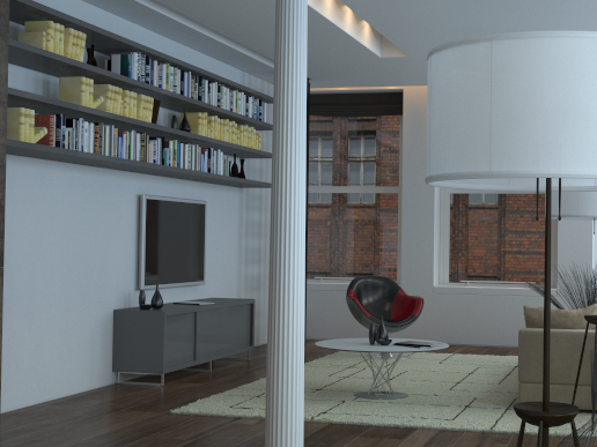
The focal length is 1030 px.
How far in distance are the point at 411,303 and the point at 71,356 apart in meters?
3.88

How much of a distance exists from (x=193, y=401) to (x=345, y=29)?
3431 millimetres

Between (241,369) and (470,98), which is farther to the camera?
(241,369)

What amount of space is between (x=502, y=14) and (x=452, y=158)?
5.62 meters

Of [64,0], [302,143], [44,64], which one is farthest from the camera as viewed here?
[64,0]

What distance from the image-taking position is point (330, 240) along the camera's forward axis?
12640 mm

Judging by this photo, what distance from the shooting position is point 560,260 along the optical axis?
37.4 feet

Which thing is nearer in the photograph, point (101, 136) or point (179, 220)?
point (101, 136)

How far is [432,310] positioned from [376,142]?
2.19 meters

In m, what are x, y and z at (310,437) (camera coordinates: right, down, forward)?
(0.08, 1.29, 6.22)

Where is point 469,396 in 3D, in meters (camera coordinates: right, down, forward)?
(1.30, 1.32, 7.73)

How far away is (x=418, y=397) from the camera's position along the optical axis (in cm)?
765

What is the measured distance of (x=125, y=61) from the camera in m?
7.94

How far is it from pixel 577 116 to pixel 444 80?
0.39 m

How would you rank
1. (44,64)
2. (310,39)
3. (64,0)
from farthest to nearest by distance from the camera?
(310,39) → (64,0) → (44,64)

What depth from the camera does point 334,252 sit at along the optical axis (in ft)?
41.4

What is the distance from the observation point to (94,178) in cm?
818

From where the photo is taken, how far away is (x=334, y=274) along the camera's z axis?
12.6 meters

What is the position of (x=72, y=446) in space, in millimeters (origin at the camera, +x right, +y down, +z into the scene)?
(-1276, 1267, 5962)

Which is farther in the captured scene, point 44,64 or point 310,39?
point 310,39

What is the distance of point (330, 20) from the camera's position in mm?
8426

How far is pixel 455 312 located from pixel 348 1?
5.09m

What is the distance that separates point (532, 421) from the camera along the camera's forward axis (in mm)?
2783
